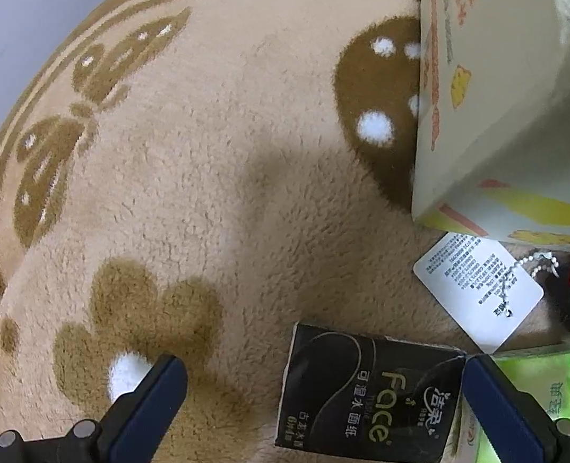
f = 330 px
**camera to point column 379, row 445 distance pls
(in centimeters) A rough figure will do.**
~9 centimeters

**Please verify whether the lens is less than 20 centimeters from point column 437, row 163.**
yes

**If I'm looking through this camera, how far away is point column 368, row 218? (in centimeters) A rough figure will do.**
~13 centimeters

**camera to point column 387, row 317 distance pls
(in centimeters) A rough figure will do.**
~13 centimeters

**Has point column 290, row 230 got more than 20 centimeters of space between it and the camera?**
no

